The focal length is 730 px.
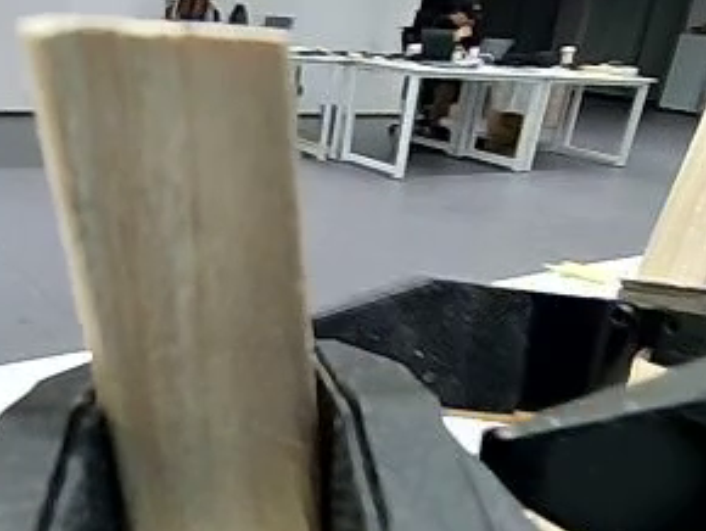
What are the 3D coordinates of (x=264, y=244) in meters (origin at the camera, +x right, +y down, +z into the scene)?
(-0.009, -0.002, 0.074)

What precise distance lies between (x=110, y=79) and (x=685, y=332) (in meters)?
0.150

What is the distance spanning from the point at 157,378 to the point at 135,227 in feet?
0.051

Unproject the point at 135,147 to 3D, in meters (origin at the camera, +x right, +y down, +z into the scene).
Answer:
(-0.021, -0.011, 0.070)

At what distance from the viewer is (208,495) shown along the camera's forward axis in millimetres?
77

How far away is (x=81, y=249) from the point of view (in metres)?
0.071

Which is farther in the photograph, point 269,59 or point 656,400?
point 656,400

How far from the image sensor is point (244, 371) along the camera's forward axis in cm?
7.5

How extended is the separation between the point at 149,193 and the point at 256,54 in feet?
0.054

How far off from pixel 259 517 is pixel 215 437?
1.1 cm

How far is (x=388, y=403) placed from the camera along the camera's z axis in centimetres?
7.8

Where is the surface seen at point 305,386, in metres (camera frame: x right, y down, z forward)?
(-0.005, 0.013, 0.078)

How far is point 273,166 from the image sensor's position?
7.4 centimetres

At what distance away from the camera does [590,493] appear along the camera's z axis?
9.8 centimetres

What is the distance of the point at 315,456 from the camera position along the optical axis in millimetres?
79

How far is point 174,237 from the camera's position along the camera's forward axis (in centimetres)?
7.2

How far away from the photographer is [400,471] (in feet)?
0.222

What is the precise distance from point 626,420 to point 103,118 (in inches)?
2.83
